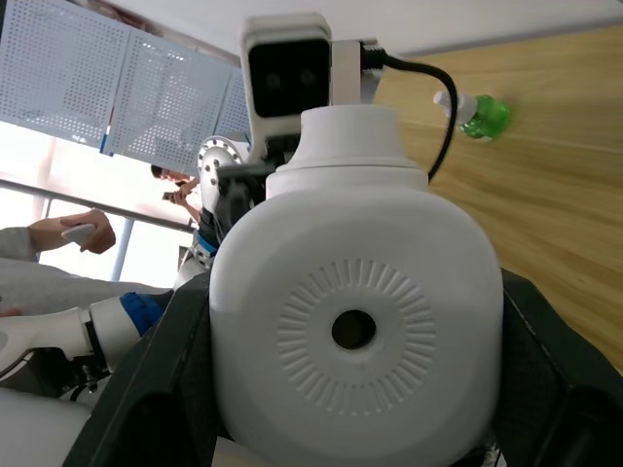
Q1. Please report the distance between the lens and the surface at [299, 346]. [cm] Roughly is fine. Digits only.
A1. 7

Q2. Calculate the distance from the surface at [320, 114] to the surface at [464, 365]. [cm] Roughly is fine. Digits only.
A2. 6

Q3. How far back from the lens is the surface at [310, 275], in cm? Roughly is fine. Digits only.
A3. 7

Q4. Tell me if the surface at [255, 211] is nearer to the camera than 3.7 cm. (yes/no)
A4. No.

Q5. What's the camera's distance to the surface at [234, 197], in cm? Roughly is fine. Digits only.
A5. 21

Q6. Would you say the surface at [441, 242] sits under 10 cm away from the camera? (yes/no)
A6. Yes.

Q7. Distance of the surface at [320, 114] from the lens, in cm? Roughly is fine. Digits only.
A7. 8

